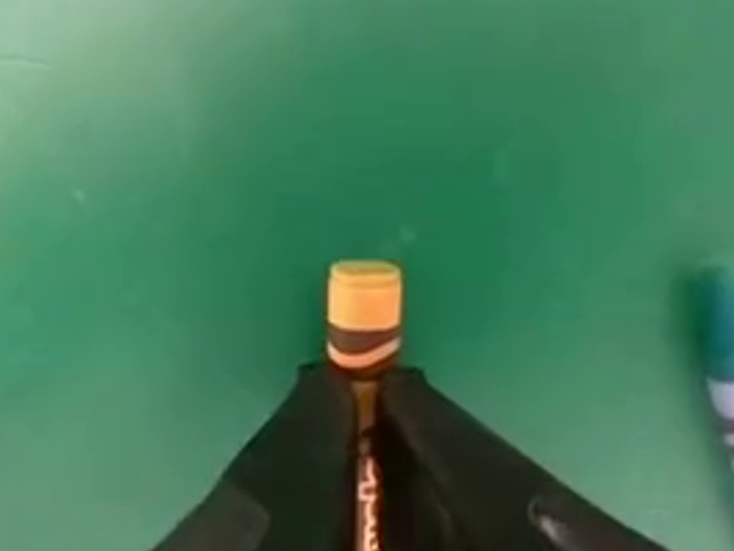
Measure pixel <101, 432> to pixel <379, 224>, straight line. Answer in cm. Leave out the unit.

4.4

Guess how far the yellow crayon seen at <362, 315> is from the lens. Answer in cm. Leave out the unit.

10.9

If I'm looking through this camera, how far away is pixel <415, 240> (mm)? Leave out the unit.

112

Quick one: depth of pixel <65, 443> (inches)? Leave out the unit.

4.4

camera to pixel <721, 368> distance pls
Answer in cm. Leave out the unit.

11.9

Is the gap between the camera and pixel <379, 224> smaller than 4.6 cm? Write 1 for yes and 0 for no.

0

